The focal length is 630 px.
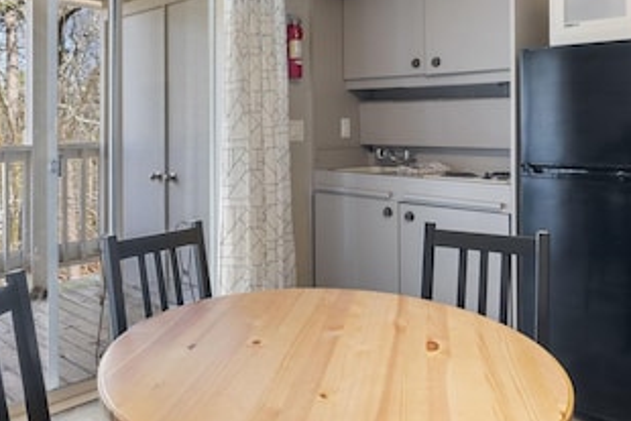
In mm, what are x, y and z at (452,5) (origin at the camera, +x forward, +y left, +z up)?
(3323, -728, 1106)

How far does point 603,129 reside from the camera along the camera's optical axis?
104 inches

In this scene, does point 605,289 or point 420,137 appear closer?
point 605,289

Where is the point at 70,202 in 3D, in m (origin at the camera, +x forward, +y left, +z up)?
(2.78, 1.12, 0.04)

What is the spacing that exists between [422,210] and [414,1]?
119 centimetres

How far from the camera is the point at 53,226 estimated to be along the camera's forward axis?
8.96 ft

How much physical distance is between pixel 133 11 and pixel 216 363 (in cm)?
223

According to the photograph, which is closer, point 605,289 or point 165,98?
point 605,289

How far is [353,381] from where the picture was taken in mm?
1284

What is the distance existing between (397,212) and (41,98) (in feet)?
6.16

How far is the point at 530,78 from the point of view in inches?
111

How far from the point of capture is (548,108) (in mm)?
2779

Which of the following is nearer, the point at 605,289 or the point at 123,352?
the point at 123,352

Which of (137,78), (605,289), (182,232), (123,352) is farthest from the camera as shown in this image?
(137,78)

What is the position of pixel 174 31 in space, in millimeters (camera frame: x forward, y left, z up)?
(3358, 793, 1002)

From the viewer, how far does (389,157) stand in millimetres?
4033

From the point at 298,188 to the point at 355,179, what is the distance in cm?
35

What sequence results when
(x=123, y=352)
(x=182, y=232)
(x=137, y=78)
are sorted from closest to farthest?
(x=123, y=352) < (x=182, y=232) < (x=137, y=78)

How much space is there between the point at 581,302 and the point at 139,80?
7.86ft

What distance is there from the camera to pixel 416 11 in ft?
11.5

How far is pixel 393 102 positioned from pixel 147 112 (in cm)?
153

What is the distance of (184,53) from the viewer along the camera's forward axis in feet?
11.2

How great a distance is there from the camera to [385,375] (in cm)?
131
